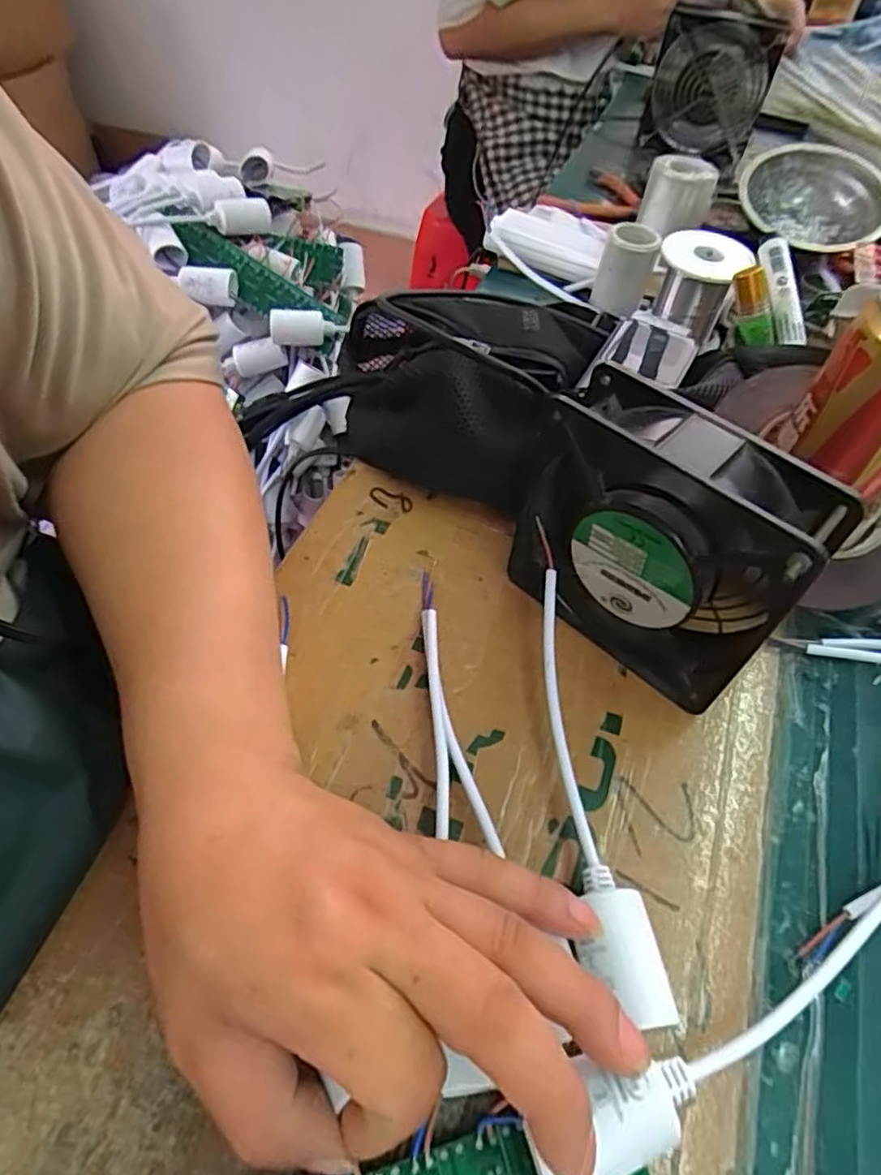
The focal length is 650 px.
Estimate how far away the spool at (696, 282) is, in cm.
47.8
